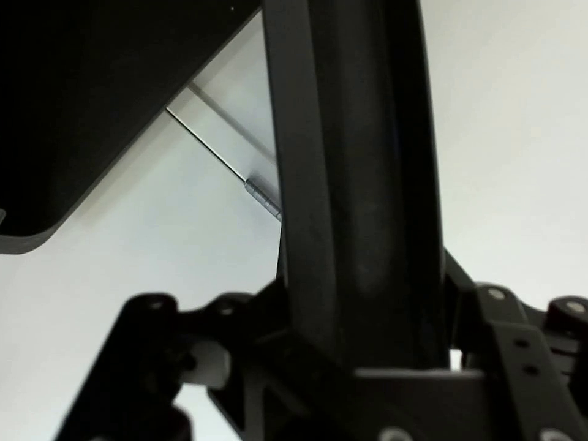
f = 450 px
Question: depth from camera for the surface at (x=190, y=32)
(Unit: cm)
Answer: The depth is 63.7 cm.

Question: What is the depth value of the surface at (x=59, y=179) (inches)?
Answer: I'd say 24.8 in.

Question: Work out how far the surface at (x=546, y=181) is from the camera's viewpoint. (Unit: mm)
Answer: 638 mm, roughly.

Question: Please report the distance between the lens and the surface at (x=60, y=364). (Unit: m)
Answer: 0.690 m, roughly.

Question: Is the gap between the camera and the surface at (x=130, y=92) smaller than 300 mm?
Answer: No

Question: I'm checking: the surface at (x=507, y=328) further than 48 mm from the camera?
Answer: Yes

